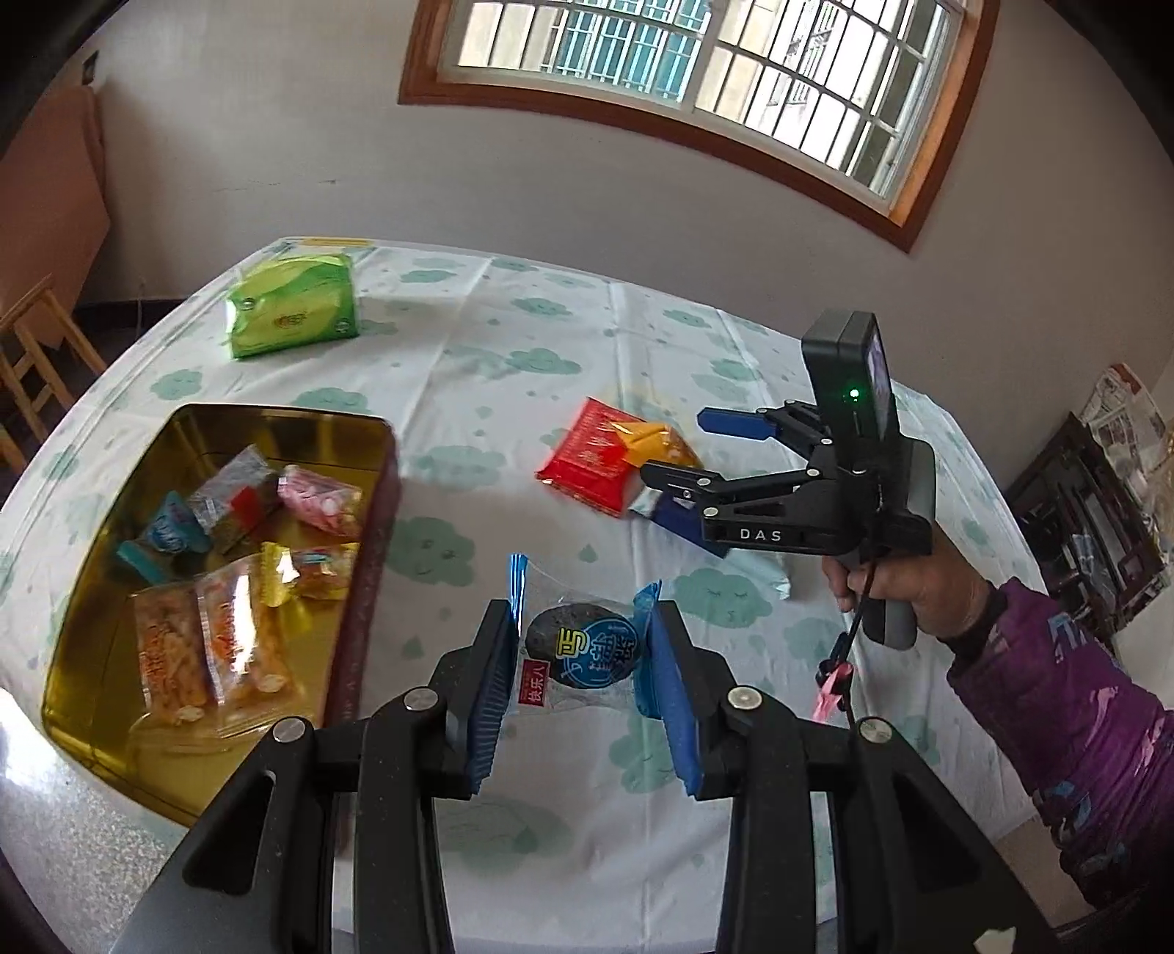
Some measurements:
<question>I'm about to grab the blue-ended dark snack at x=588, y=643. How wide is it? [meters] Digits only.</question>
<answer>0.031</answer>
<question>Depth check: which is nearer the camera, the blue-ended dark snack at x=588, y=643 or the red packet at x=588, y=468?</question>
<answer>blue-ended dark snack</answer>
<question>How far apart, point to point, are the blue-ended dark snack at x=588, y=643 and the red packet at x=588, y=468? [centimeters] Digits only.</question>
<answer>20.6</answer>
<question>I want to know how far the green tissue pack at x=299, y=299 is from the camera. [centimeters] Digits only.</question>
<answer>32.4</answer>
